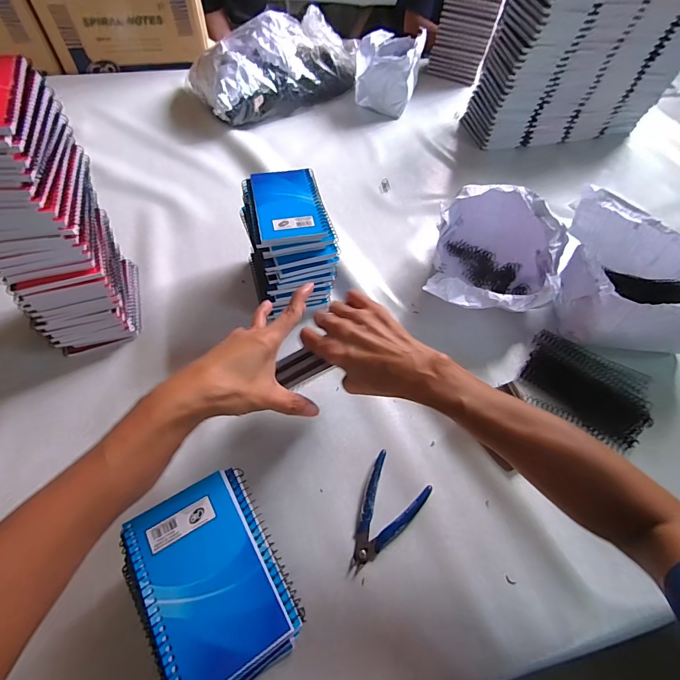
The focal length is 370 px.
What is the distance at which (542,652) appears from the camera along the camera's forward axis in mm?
351

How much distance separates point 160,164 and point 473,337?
67.4 centimetres

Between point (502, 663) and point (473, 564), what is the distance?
0.261 ft

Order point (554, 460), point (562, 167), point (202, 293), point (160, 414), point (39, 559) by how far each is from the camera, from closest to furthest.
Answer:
1. point (39, 559)
2. point (160, 414)
3. point (554, 460)
4. point (202, 293)
5. point (562, 167)

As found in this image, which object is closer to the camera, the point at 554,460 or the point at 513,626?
the point at 554,460

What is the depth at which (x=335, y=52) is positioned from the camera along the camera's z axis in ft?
2.89

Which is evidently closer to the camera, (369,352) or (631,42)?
(369,352)

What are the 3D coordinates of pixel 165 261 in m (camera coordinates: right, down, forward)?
(-0.281, -0.126, 0.600)

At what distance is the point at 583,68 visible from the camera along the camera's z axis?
743mm

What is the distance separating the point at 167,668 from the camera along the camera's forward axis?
247 mm

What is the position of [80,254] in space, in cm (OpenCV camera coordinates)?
(-27.2, -8.9, 39.0)

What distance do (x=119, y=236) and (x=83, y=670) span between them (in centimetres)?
56.3

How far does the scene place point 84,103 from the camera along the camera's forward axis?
0.85m

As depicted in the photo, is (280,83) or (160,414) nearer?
(160,414)

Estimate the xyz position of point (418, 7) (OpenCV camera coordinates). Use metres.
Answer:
(0.253, -1.068, 1.199)

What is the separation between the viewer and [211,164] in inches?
29.18

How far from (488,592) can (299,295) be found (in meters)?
0.35

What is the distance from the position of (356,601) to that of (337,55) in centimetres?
106.8

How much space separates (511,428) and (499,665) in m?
0.23

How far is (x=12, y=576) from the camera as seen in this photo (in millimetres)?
185

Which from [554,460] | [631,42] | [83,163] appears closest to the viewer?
[554,460]

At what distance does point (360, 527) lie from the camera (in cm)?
40.2

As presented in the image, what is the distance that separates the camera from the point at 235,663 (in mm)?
253
